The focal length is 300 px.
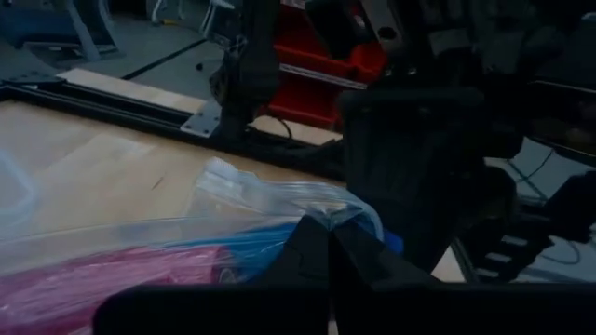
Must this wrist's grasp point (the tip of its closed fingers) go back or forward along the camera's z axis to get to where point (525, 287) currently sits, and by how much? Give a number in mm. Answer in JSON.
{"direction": "back", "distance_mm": 73}

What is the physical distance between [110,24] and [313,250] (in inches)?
79.57

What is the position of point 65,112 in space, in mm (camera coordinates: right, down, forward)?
(-379, -94, 482)

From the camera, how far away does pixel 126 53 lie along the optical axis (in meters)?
1.758

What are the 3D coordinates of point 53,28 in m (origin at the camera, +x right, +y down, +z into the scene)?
(-1.238, -0.713, 1.499)

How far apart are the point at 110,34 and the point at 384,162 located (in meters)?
1.990

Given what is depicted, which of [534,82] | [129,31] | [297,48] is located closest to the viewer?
[534,82]

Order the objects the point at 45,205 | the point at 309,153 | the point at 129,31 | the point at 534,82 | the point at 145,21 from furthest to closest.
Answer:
the point at 145,21 → the point at 129,31 → the point at 309,153 → the point at 45,205 → the point at 534,82

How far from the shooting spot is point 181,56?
3.173 metres

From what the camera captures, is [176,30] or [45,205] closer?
[45,205]

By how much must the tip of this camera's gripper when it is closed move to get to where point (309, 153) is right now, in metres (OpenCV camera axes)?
(0.006, -0.047, 0.385)

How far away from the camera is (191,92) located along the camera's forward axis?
2.467 meters

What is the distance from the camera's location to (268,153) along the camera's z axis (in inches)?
19.33

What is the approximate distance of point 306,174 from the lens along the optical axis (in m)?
0.495

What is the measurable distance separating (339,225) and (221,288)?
0.188ft

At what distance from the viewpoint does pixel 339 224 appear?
9.0cm

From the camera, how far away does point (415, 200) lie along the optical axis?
13.5cm

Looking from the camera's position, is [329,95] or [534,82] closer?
[534,82]

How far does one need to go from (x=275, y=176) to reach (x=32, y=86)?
43.0 centimetres

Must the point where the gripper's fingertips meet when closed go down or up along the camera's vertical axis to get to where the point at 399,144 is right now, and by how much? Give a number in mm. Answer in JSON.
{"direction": "up", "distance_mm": 30}

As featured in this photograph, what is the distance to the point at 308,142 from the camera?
22.58 inches

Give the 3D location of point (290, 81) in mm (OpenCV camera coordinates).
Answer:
(-64, -582, 1979)

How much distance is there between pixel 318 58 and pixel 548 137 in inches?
68.11

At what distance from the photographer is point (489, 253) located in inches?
20.70

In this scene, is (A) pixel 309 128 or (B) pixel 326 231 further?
(A) pixel 309 128

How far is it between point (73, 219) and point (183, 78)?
2633 millimetres

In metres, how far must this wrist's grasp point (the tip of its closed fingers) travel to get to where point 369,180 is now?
0.037
